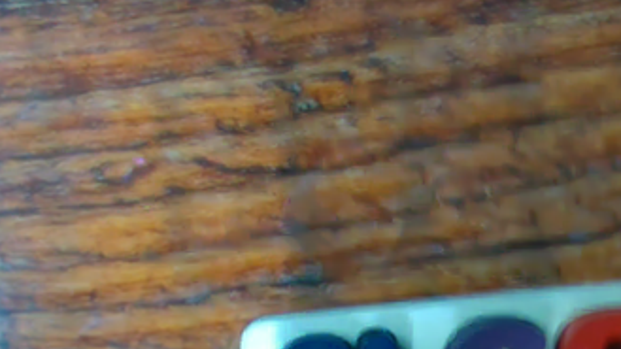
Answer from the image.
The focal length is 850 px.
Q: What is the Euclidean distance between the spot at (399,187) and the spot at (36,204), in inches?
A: 4.8 in
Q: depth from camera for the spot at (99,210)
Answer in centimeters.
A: 29.1 cm
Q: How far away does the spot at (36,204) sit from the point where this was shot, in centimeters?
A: 29.2 cm
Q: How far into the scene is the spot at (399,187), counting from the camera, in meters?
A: 0.285 m
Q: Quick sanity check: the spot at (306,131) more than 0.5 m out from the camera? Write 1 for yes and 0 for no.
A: 0
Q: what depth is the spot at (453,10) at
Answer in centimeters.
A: 28.1 cm
